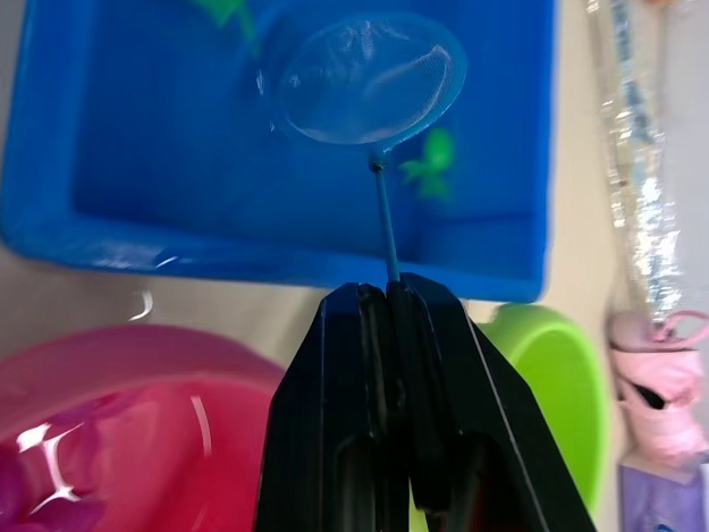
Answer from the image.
How far is the spot at pixel (x=503, y=362) from where the picture was taken? 6.5 cm
For this image, is the camera closer to the spot at pixel (x=530, y=14) or not, when compared with the spot at pixel (x=26, y=239)? No
The spot at pixel (x=255, y=98) or the spot at pixel (x=157, y=484): which one is nearer the camera? The spot at pixel (x=157, y=484)
